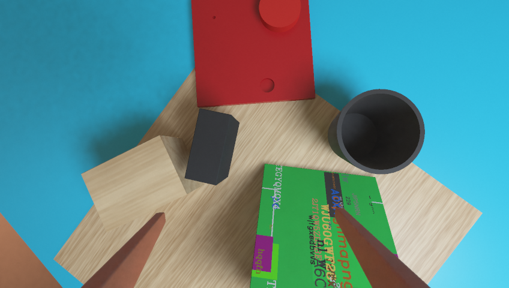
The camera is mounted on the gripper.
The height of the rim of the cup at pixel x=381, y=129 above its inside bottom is 6.6 centimeters.
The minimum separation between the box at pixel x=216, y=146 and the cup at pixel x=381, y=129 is 10.5 centimeters.
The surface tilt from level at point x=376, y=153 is 82 deg.
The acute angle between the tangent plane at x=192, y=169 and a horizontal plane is 0 deg.
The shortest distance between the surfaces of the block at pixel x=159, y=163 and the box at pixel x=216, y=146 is 0.7 centimeters.
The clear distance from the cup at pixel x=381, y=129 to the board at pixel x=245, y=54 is 3.4 centimeters.
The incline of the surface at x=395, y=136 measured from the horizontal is 82 deg.
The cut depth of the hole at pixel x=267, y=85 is 0.5 centimeters.
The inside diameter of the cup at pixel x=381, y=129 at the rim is 7.4 centimeters.
